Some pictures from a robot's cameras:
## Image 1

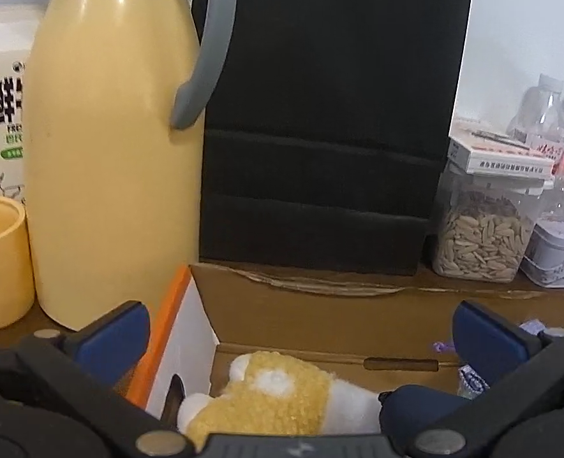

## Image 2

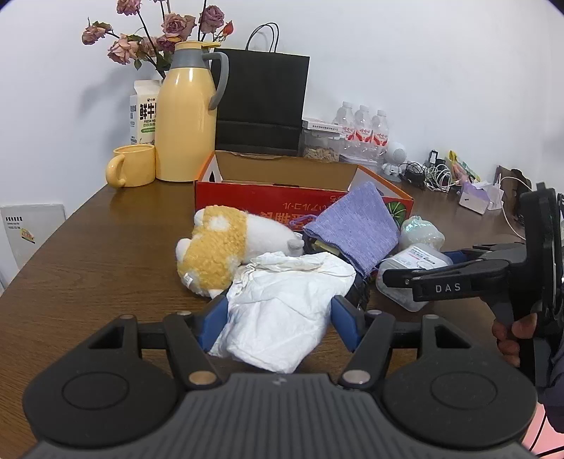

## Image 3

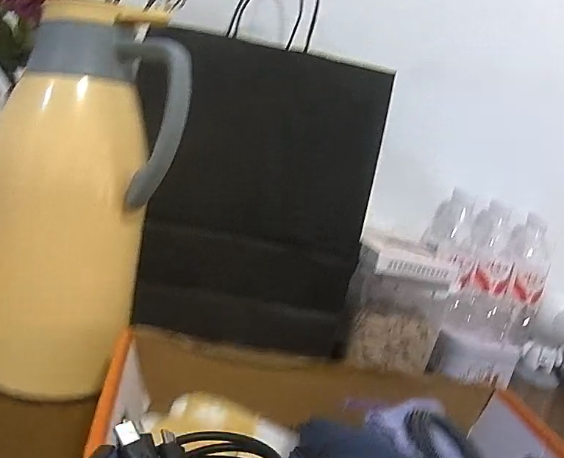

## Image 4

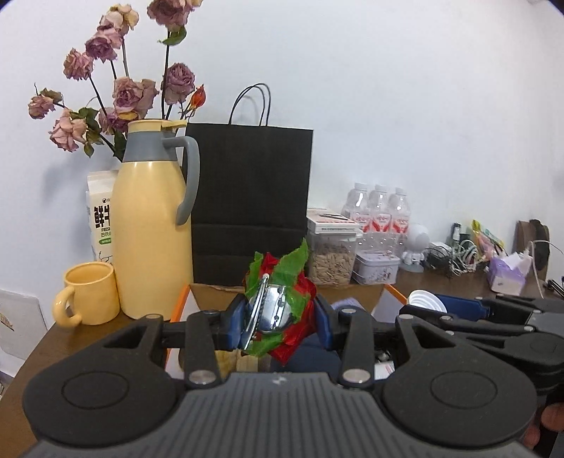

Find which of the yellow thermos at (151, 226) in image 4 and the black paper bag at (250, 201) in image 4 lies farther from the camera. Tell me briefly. The black paper bag is further.
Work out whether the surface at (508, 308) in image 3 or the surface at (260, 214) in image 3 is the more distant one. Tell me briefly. The surface at (508, 308) in image 3 is more distant.
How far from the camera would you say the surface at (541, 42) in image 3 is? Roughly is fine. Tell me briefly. Close to 693 mm.
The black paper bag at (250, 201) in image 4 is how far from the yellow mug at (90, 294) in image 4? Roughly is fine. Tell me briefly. About 342 mm.
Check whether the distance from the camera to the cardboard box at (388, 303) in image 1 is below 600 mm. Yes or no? yes
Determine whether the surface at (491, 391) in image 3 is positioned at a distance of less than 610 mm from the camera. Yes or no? yes
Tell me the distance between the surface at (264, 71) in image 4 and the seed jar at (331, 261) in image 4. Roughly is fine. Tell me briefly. Best guess: 470 mm.
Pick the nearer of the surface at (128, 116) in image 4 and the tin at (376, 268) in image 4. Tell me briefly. The surface at (128, 116) in image 4 is the nearer one.
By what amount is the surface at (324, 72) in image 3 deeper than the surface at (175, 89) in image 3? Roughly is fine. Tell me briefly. Something like 168 mm.
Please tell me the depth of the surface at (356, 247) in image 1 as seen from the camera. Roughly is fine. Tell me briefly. Approximately 471 mm.
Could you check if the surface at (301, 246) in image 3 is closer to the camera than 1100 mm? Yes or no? yes
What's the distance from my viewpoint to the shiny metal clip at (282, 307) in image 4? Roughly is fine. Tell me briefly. The camera is 131 mm from the shiny metal clip at (282, 307) in image 4.
